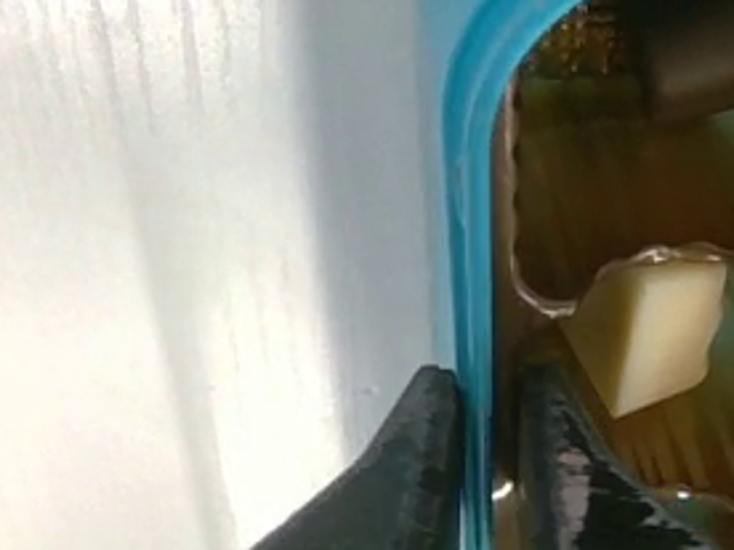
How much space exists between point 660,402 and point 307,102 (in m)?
0.07

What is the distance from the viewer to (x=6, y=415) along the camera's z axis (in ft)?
0.66

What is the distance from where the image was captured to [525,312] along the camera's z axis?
5.03 inches

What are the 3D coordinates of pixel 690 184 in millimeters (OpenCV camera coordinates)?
(40, -11, 137)

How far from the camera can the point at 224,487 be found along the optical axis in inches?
8.43

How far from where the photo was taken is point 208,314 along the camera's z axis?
190 mm

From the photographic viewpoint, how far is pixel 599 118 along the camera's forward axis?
144mm

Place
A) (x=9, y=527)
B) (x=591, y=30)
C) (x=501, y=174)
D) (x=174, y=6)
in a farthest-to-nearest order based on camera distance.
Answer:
(x=9, y=527) → (x=174, y=6) → (x=591, y=30) → (x=501, y=174)

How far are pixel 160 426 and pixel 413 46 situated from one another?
83mm

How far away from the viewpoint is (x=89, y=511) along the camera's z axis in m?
0.22

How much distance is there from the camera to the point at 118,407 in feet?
0.66

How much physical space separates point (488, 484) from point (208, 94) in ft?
0.28

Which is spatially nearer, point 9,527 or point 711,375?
point 711,375

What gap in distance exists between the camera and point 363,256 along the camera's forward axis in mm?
184

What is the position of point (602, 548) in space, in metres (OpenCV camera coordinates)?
(0.018, 0.020, 0.084)

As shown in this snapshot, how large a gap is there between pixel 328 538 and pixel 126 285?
0.10m

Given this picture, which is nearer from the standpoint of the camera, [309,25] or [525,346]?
[525,346]

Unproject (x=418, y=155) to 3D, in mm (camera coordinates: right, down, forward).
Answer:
(8, -18, 173)

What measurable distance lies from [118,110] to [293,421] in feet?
0.21

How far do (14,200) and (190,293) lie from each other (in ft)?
0.10

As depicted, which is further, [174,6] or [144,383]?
[144,383]

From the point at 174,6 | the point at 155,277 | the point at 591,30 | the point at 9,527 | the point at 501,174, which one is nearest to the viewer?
the point at 501,174

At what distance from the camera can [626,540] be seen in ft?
0.28
